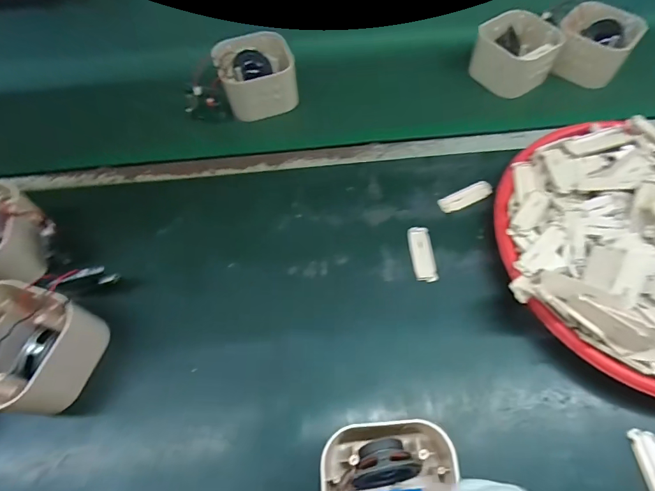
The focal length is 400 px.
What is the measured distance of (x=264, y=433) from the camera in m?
0.33

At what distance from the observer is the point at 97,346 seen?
1.165 ft

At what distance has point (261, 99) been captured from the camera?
49.2cm

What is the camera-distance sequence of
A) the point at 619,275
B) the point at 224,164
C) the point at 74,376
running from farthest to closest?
the point at 224,164, the point at 74,376, the point at 619,275

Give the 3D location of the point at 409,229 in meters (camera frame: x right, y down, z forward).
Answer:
(0.086, -0.017, 0.404)

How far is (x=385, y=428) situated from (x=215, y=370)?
0.15 metres

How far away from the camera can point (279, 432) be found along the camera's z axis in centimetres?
32.6

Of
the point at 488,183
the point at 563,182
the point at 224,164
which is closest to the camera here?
the point at 563,182

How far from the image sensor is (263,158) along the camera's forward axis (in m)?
0.47

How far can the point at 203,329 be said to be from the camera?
36.4 centimetres

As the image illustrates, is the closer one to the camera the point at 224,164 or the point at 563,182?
the point at 563,182

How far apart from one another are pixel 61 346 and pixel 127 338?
0.06m

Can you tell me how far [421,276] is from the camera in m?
0.38

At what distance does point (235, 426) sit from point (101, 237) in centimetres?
23.0

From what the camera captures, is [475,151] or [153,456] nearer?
[153,456]

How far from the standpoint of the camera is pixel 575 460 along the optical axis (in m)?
0.30

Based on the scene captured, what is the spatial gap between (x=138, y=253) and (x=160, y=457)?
0.19 metres

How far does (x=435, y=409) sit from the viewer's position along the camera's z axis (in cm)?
32.4

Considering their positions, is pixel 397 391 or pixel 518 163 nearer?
pixel 397 391

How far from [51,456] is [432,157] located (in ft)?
1.47

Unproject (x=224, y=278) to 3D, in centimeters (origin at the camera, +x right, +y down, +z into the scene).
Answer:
(-9.9, 3.2, 39.0)

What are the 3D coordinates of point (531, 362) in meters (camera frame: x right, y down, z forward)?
(0.179, 0.102, 0.336)

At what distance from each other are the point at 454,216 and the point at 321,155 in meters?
0.17
